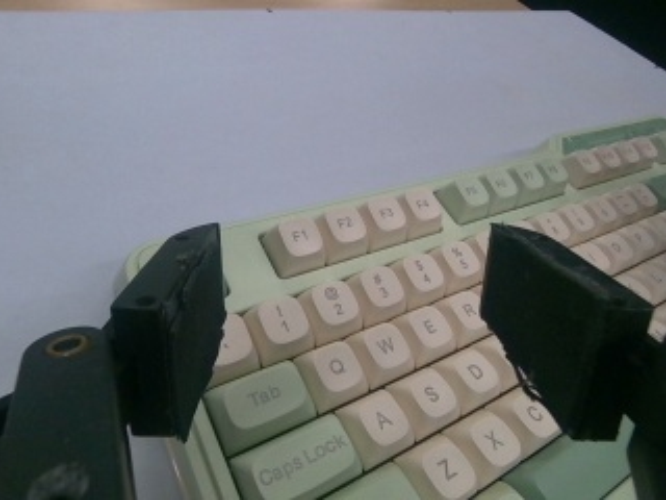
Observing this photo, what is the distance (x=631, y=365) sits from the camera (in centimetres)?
7.1

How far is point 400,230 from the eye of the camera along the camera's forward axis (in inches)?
6.86

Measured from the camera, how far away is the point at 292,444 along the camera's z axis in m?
0.12

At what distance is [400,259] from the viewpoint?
172 millimetres

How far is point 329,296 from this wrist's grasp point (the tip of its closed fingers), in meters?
0.04

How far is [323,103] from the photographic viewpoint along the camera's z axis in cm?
28.9

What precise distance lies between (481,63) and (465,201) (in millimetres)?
249

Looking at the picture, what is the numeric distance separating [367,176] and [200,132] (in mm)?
93

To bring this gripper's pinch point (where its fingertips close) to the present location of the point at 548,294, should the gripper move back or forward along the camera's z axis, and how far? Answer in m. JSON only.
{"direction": "back", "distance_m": 0.029}

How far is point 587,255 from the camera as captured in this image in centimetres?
20.0

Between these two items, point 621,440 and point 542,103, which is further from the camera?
point 542,103

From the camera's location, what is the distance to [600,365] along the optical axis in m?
0.07

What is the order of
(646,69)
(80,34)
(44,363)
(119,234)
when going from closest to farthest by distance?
1. (44,363)
2. (119,234)
3. (80,34)
4. (646,69)

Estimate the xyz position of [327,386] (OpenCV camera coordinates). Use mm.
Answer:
(-2, 39, 129)

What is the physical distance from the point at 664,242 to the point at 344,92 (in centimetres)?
19.9

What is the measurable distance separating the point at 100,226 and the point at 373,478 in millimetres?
144

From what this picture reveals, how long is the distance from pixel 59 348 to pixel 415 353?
0.355ft

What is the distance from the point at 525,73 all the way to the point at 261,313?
365 mm

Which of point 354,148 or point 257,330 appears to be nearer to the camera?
point 257,330

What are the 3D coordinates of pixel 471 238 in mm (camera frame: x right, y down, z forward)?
(54, -5, 182)

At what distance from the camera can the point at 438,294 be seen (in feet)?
0.54

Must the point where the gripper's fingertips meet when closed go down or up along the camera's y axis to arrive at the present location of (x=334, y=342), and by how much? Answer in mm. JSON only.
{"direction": "down", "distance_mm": 26}

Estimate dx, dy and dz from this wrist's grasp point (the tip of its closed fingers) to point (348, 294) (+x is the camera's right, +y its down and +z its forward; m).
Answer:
(0.001, 0.013, 0.036)

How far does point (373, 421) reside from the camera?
127mm

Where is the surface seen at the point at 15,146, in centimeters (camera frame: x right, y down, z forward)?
(-14.7, -4.8, 19.9)

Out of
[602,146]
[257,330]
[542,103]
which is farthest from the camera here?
[542,103]

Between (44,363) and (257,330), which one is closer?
(44,363)
